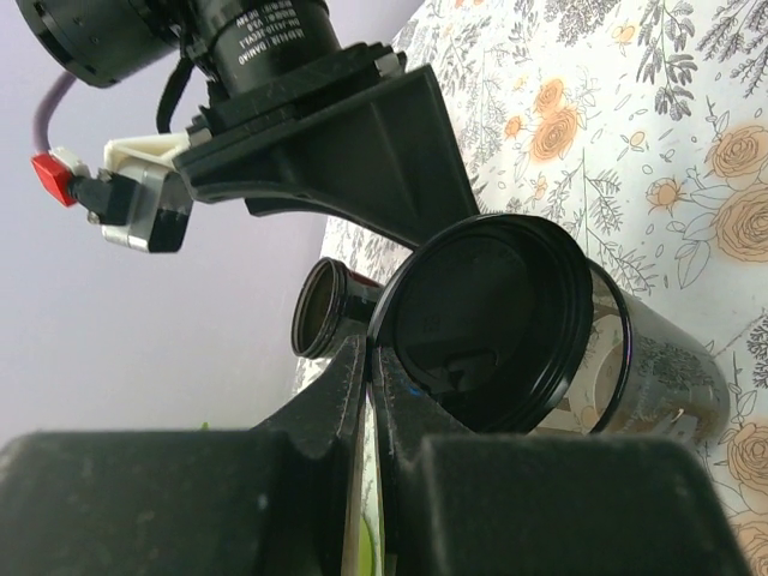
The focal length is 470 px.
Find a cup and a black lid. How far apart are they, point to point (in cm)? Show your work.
Cup: at (337, 299), depth ~ 37.1 cm
Black lid: at (484, 315), depth ~ 17.0 cm
Difference in the image plane ~ 6.9 cm
Depth difference = 37.1 - 17.0 = 20.1 cm
Straight-line distance = sqrt(difference in the image plane**2 + depth difference**2) = sqrt(6.9**2 + 20.1**2) = 21.3 cm
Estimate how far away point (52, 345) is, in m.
0.589
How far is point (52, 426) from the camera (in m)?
0.574
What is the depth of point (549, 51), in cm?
39.4
